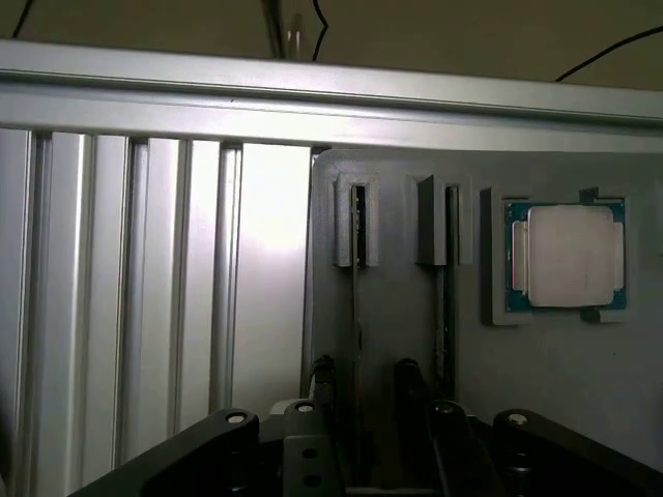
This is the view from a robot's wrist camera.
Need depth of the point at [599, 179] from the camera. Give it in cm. 18.1 centimeters.
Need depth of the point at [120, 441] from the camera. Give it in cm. 17.7 centimeters.
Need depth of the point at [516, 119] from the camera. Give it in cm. 19.0 centimeters.
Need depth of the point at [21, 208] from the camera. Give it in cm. 17.3 centimeters.
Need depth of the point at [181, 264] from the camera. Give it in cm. 17.9 centimeters.
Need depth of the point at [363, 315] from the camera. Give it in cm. 17.3 centimeters.
